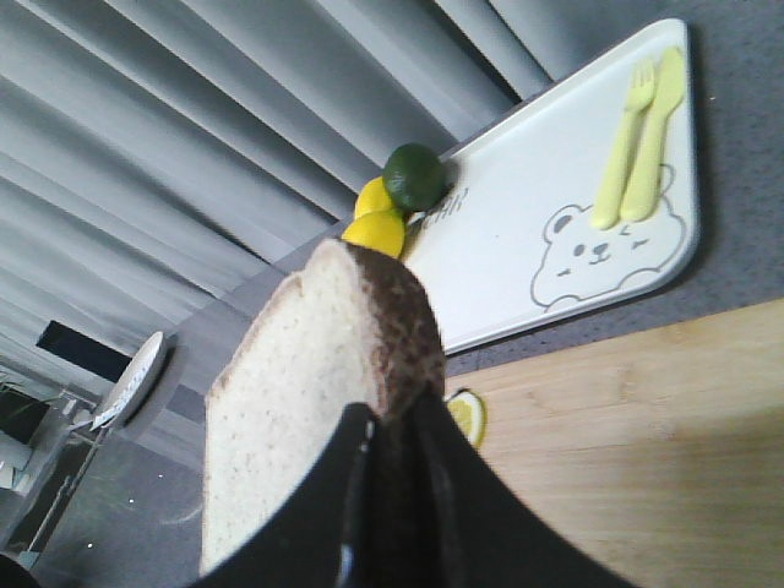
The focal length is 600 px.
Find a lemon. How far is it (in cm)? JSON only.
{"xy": [380, 229], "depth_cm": 61.3}
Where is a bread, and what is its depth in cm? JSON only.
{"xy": [344, 333], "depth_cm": 14.1}
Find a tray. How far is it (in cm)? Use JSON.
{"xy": [505, 257], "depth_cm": 48.6}
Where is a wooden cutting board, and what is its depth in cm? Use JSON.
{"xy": [641, 440], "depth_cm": 28.7}
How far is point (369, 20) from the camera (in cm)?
59.1
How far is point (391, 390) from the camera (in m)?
0.111
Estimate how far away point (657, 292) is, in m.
0.350
